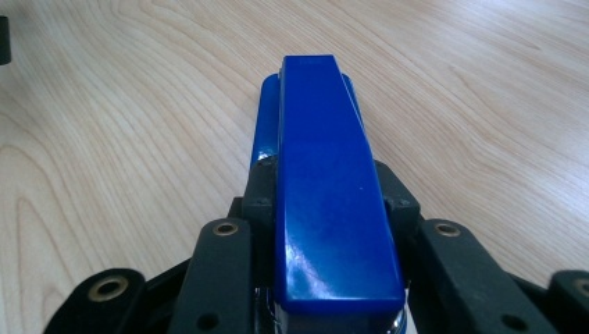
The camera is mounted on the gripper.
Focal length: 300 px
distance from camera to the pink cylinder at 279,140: not in view
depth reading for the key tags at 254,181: key tags not visible
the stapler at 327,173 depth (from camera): 80 mm
